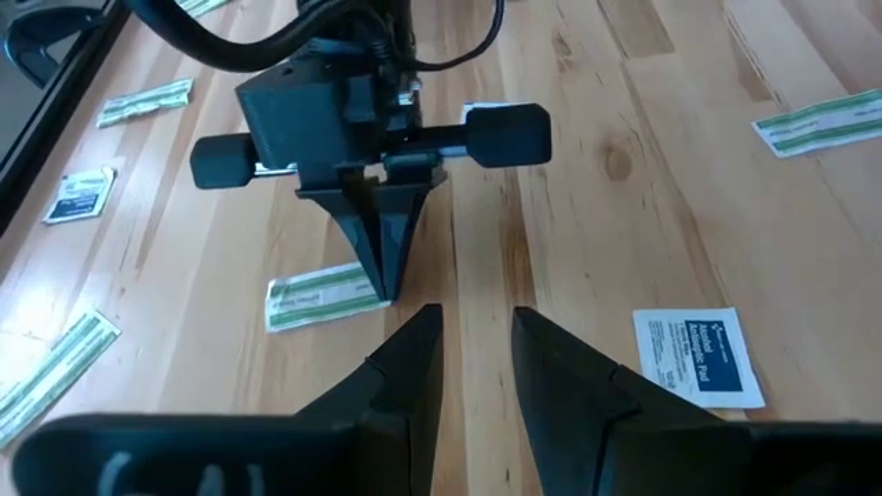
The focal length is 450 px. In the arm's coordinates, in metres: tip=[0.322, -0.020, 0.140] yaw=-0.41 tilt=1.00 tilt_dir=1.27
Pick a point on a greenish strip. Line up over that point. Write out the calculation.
Greenish strip: pixel (782, 121)
Spot straight below the gripper: (512, 456)
Error right in the picture ≈ 0.196 m
Error up in the picture ≈ 0.196 m
Picture right, in the arm's axes = (cos(yaw), sin(yaw)) = (cos(-0.41), sin(-0.41)) = (0.917, -0.399)
Picture up, in the arm's axes = (-sin(yaw), cos(yaw)) = (0.399, 0.917)
Move = error right × picture right + error up × picture up = 0.196 × (0.917, -0.399) + 0.196 × (0.399, 0.917) = (0.258, 0.102) m
Goal = tip + move = (0.322, -0.020) + (0.258, 0.102) = (0.580, 0.082) m
Length of the move = √(0.258² + 0.102²) = 0.277 m
Lined up to begin with (within 0.02 m)? 0.277 ≥ 0.02, so no
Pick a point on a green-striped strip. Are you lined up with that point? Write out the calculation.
Green-striped strip: pixel (353, 274)
Spot straight below the gripper: (512, 456)
Error right in the picture ≈ -0.090 m
Error up in the picture ≈ 0.110 m
Picture right, in the arm's axes = (cos(yaw), sin(yaw)) = (cos(-0.41), sin(-0.41)) = (0.917, -0.399)
Picture up, in the arm's axes = (-sin(yaw), cos(yaw)) = (0.399, 0.917)
Move = error right × picture right + error up × picture up = -0.090 × (0.917, -0.399) + 0.110 × (0.399, 0.917) = (-0.039, 0.137) m
Goal = tip + move = (0.322, -0.020) + (-0.039, 0.137) = (0.283, 0.117) m
Length of the move = √((-0.039)² + 0.137²) = 0.142 m
Lined up (within 0.02 m)? 0.142 ≥ 0.02, so no
